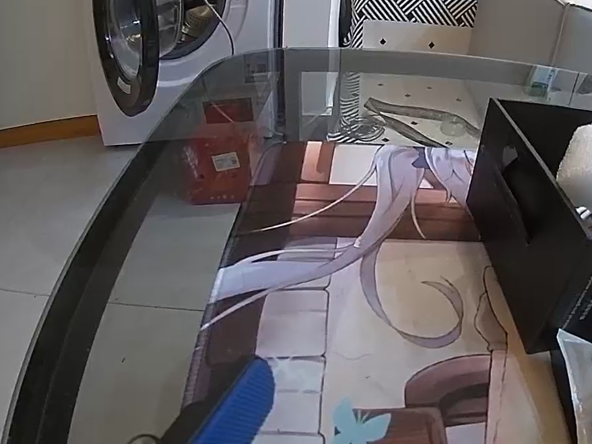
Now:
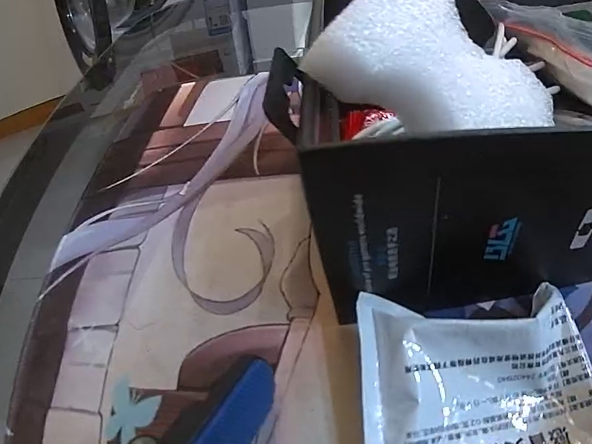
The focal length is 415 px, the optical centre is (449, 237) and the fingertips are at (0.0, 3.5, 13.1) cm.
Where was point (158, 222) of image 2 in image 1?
[340, 269]
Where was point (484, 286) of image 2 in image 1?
out of view
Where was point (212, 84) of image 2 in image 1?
[341, 147]
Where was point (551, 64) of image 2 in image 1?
out of view
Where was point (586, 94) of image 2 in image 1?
out of view
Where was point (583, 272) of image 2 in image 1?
out of view
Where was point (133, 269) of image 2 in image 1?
[326, 308]
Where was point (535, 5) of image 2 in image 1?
out of view
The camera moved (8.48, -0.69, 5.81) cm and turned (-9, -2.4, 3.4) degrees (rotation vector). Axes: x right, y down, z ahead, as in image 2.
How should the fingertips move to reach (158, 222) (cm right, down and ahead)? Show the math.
Same point in image 1: (340, 269)
Lens distortion: too large to triangulate
Depth ≈ 15.5 cm
Right of the camera ≈ -13.2 cm
Down from the camera ≈ -0.7 cm
Offset = (right, down, depth) − fingertips = (-13.2, -0.7, 15.5) − (0.0, 3.5, 13.1) = (-13.2, -4.2, 2.4) cm
Would closing now pinch that exact spot? no
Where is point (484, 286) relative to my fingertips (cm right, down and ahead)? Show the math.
Same point in image 1: out of view, so can't triangulate
Depth ≈ 13.7 cm
Right of the camera = (x − centre x) × depth ÷ focal length = (484 − 449) × 13.7 ÷ 415 = 1.2 cm
Down from the camera = (y − centre y) × depth ÷ focal length = (286 − 237) × 13.7 ÷ 415 = 1.6 cm
Offset = (right, down, depth) − fingertips = (1.2, 1.6, 13.7) − (0.0, 3.5, 13.1) = (1.2, -1.9, 0.6) cm
Would closing now pinch that exact spot? maybe
